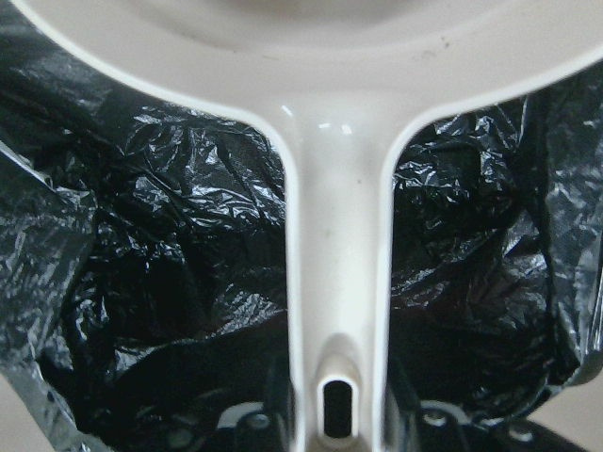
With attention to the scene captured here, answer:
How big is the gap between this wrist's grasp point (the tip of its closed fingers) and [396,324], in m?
0.136

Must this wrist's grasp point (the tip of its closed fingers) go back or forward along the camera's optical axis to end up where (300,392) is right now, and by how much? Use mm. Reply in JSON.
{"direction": "back", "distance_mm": 22}

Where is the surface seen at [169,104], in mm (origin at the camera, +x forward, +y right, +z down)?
(283, -87, -79)

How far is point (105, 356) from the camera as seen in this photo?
28.4 cm

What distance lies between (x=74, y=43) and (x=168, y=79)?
0.084 feet

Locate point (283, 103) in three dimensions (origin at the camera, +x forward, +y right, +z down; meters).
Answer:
(0.138, -0.006, -0.039)

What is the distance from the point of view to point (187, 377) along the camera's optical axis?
0.296 metres

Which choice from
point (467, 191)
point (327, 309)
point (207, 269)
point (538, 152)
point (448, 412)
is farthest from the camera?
point (207, 269)

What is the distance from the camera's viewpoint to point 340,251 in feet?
0.451

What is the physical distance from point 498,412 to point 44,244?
10.33 inches

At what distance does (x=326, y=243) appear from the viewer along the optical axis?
0.136 metres

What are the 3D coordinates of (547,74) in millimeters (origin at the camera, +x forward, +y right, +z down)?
(126, 71, -44)

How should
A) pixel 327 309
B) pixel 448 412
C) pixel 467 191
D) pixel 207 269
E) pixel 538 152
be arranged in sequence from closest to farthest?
pixel 448 412 → pixel 327 309 → pixel 538 152 → pixel 467 191 → pixel 207 269

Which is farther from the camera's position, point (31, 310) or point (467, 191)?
point (467, 191)

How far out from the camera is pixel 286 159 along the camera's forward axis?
0.129 m

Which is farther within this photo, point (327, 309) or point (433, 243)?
point (433, 243)

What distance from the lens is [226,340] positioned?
12.77 inches

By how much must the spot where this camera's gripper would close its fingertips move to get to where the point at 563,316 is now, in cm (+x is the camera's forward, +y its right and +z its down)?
(5.5, 11.7, -1.4)

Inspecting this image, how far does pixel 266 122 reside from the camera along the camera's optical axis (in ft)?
0.424

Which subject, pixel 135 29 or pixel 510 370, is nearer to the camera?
pixel 135 29

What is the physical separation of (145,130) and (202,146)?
3.7cm

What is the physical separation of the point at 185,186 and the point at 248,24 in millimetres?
156

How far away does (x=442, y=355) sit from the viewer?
254mm

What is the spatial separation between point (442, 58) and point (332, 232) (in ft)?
0.253

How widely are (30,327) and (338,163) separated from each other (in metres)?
0.202

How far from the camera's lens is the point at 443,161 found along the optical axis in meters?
0.275

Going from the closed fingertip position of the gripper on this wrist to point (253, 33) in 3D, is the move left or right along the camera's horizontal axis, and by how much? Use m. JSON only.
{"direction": "left", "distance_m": 0.031}
